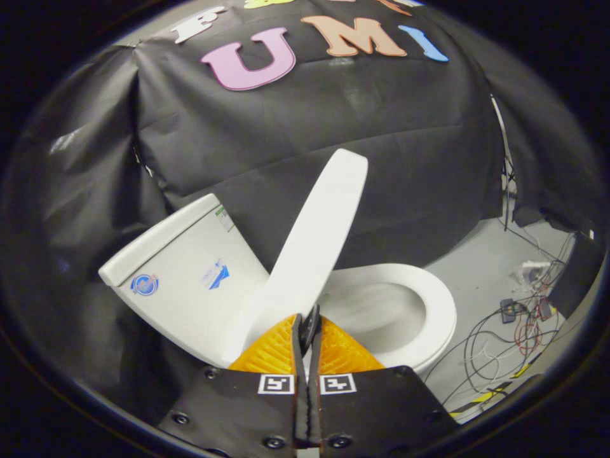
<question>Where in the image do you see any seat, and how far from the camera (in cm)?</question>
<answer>(438,305), 29.7cm</answer>
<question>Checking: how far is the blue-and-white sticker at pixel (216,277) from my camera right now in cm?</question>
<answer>40.3cm</answer>
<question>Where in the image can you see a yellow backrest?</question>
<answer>Not in this picture</answer>
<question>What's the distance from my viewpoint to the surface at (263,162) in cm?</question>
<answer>62.6cm</answer>
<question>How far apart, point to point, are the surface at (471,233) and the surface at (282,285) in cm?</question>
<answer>124.4cm</answer>
